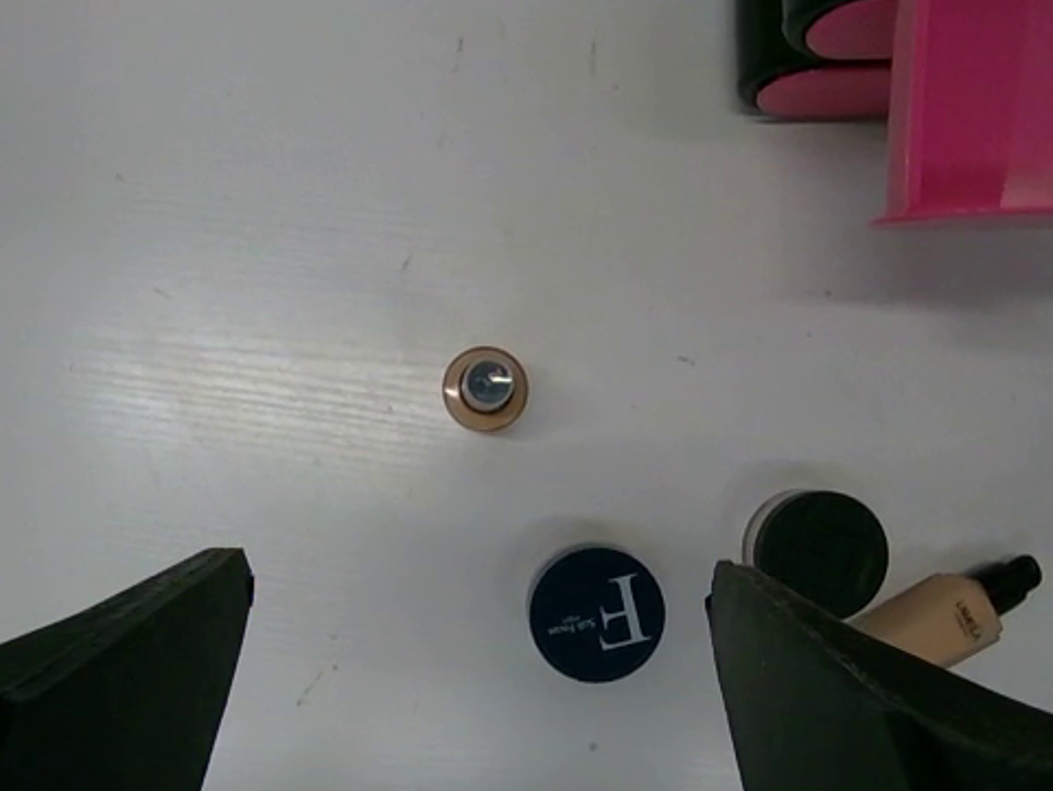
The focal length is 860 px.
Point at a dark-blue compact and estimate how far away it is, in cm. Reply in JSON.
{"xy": [596, 614], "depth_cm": 39.5}
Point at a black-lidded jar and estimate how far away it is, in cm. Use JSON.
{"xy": [819, 553], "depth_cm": 39.8}
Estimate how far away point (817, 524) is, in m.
0.398
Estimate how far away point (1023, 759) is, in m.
0.063
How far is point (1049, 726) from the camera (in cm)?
7.9
